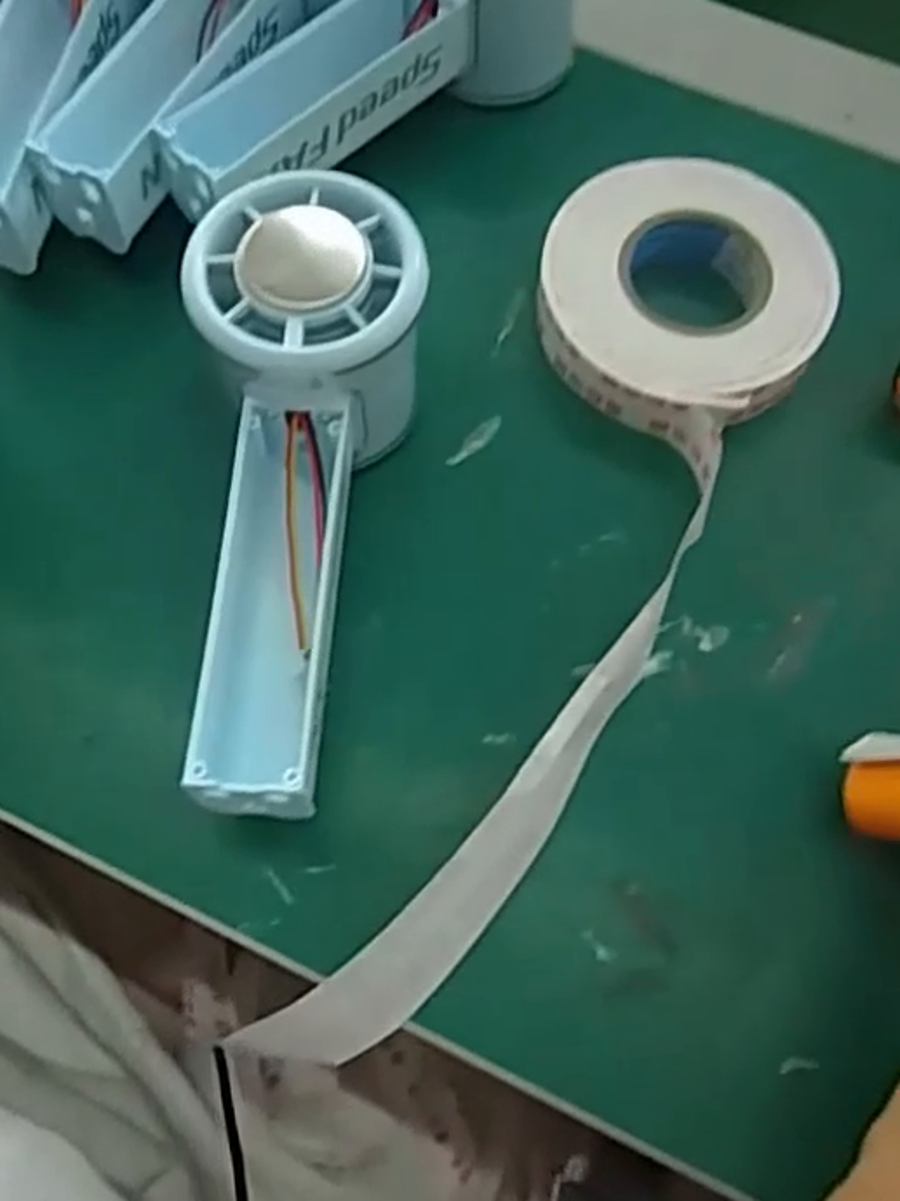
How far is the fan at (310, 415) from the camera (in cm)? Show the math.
Edge pixels: (302, 171), (302, 817)
Actual size ≈ 15.7 cm
Apparent size = 817 - 171 = 646 px
Focal length ≈ 1060 px
Distance from the camera = focal length · actual size / apparent size = 1060 · 15.7 / 646 = 25.8 cm
